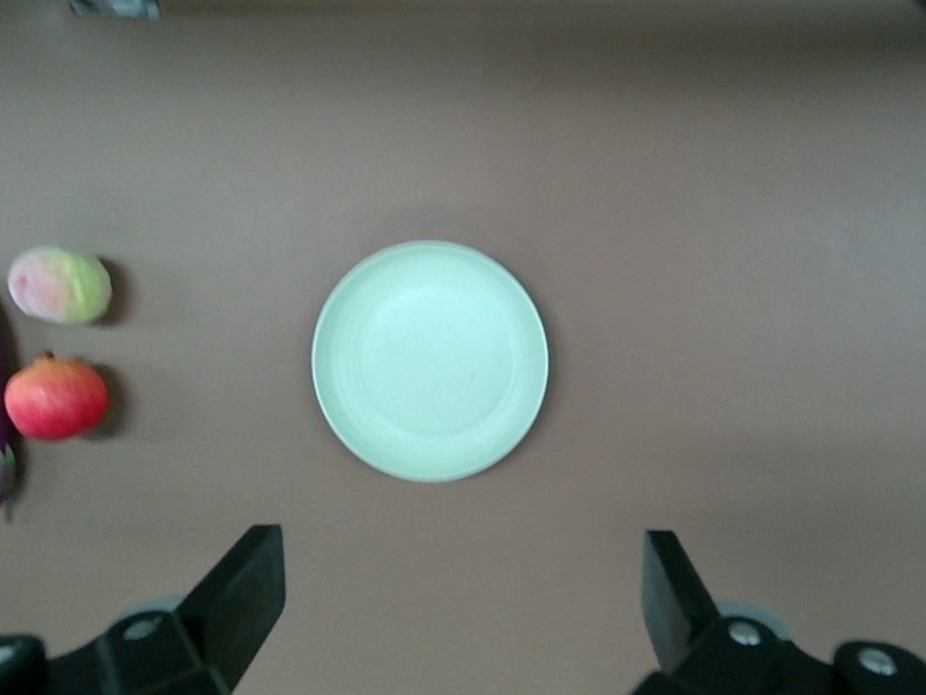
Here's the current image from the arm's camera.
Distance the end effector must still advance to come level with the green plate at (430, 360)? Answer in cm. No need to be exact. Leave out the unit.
44
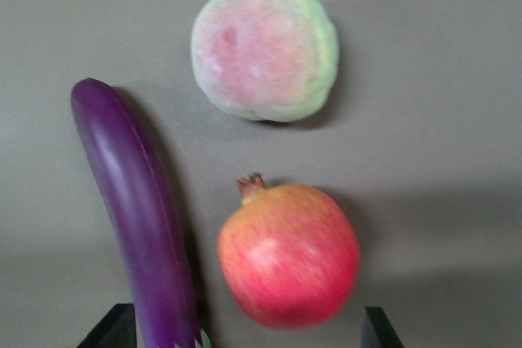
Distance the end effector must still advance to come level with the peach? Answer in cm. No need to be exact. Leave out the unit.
3
